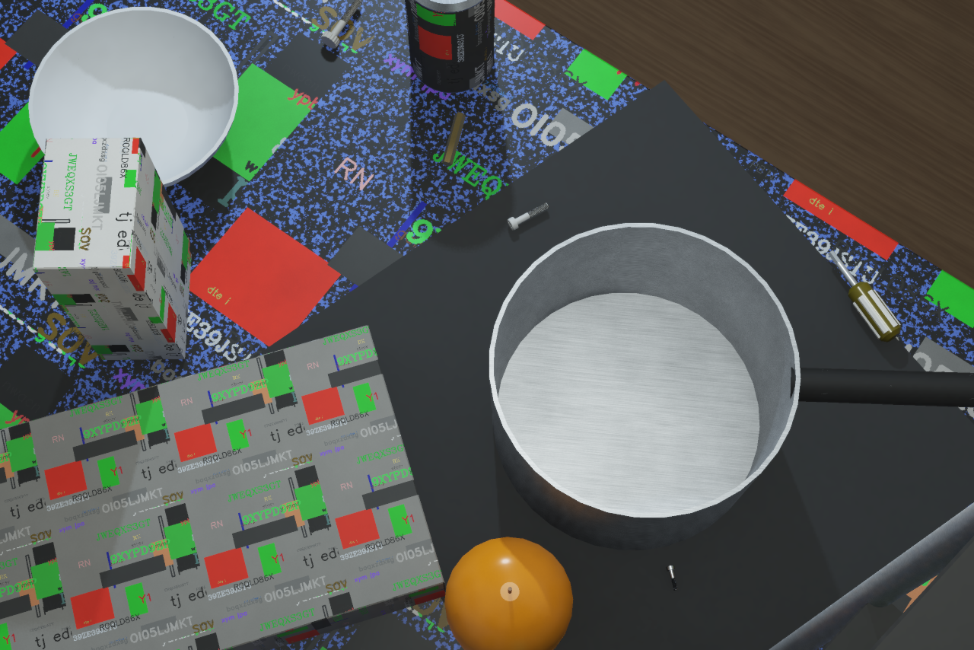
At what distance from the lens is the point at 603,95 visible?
1.116 metres

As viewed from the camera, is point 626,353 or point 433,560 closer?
point 433,560

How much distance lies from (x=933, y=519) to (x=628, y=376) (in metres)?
0.235

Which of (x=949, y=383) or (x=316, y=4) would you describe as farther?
(x=316, y=4)

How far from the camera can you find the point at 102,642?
3.005ft

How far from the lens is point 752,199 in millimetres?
1083

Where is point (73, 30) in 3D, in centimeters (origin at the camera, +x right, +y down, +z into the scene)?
(-31.3, -22.3, 107.7)

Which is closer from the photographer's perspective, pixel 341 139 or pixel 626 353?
pixel 626 353

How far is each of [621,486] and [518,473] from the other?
0.304ft

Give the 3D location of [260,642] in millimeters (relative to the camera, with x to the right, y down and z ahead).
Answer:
(-148, 207, 929)

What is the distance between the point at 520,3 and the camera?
1976mm

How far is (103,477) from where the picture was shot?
3.130 ft

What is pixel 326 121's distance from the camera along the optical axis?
1107 millimetres

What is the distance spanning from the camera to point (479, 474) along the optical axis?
1.007m

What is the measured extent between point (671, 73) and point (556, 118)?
2.861 feet

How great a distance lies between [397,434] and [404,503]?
4.8 cm

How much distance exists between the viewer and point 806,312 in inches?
41.37
